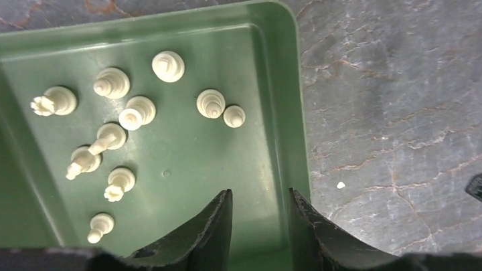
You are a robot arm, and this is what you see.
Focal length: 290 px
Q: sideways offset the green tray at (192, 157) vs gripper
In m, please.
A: My estimate is 0.051m to the left.
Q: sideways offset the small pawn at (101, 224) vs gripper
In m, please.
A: My estimate is 0.115m to the left.
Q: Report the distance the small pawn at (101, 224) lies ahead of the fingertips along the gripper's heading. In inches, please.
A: 0.7in from the fingertips.
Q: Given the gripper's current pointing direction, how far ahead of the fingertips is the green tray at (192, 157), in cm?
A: Roughly 5.9cm ahead of the tips.
